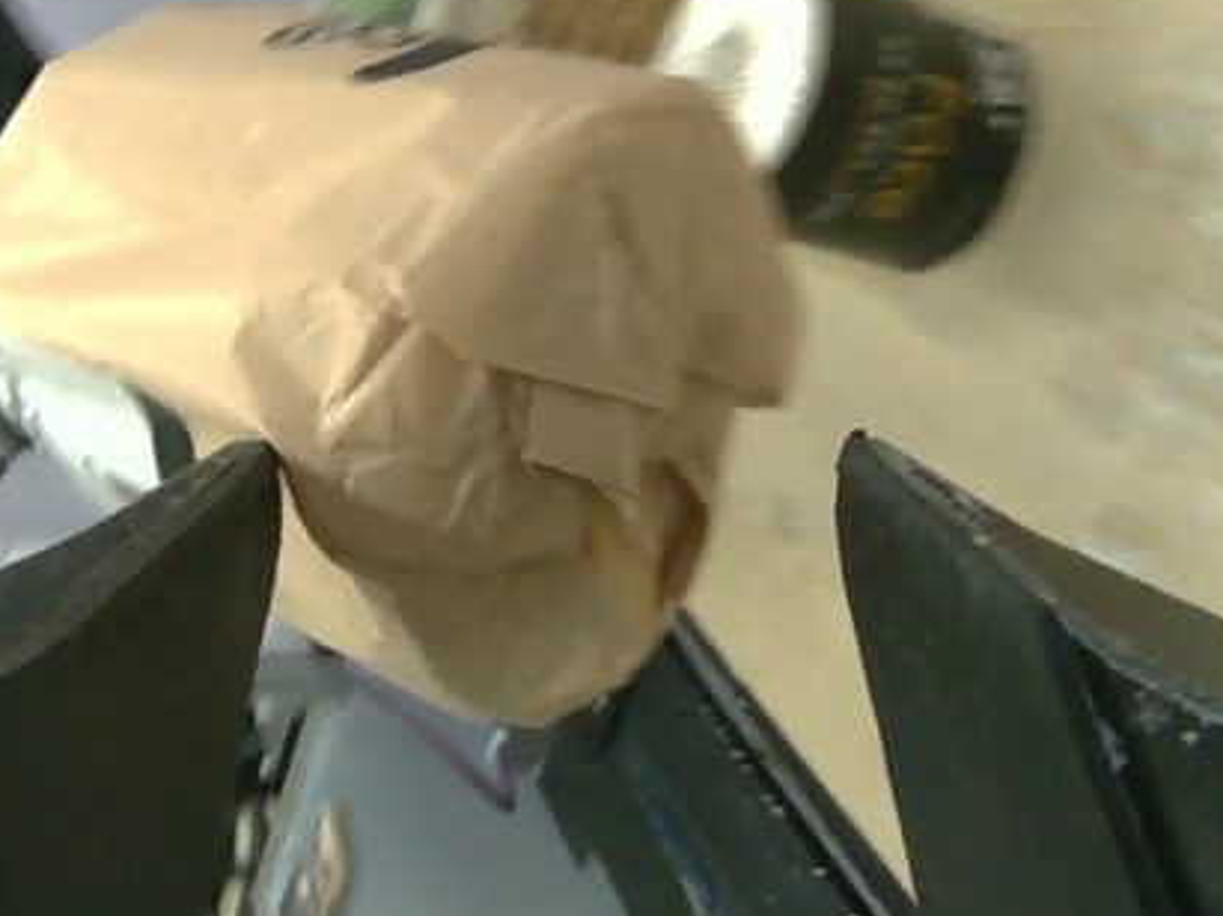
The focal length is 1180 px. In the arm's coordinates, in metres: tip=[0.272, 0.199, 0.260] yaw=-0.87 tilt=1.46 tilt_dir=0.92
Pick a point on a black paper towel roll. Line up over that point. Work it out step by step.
Black paper towel roll: pixel (885, 111)
Going straight down, the gripper lands at: (557, 447)
Gap right in the image ≈ -0.110 m, ignoring height (the point only appears right of the landing spot because of the viewpoint)
Gap up in the image ≈ 0.180 m
Image right, in the arm's axes = (cos(yaw), sin(yaw)) = (cos(-0.87), sin(-0.87)) = (0.645, -0.764)
Image up, in the arm's axes = (-sin(yaw), cos(yaw)) = (0.764, 0.645)
Move = gap right × image right + gap up × image up = -0.110 × (0.645, -0.764) + 0.180 × (0.764, 0.645) = (0.067, 0.200) m
Target = tip + move = (0.272, 0.199) + (0.067, 0.200) = (0.339, 0.399) m
Distance to move = √(0.067² + 0.200²) = 0.211 m
Lined up before the move (within 0.02 m)? 0.211 ≥ 0.02, so no
